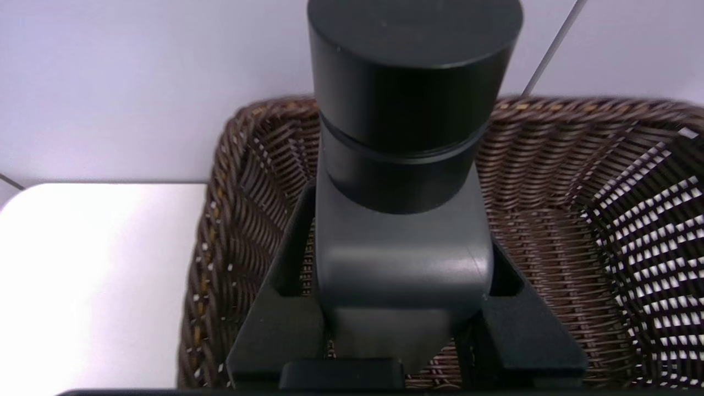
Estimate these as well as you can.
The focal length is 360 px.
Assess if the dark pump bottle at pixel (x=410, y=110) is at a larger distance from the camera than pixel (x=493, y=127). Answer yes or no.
No
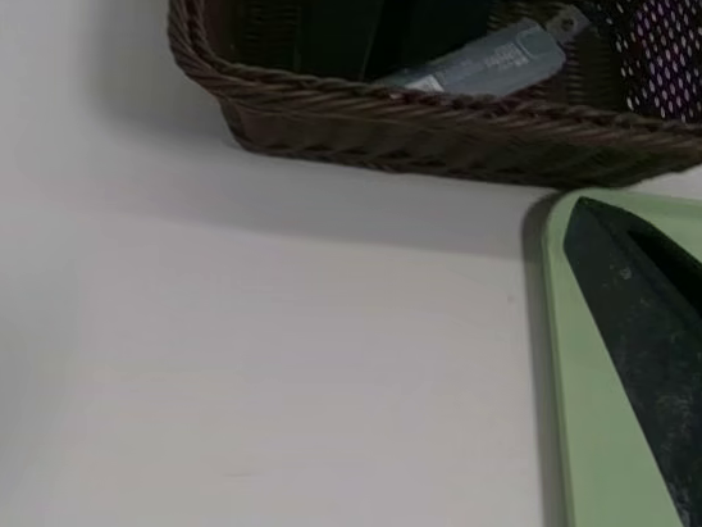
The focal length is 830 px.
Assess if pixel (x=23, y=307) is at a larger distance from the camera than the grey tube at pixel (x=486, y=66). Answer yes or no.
No
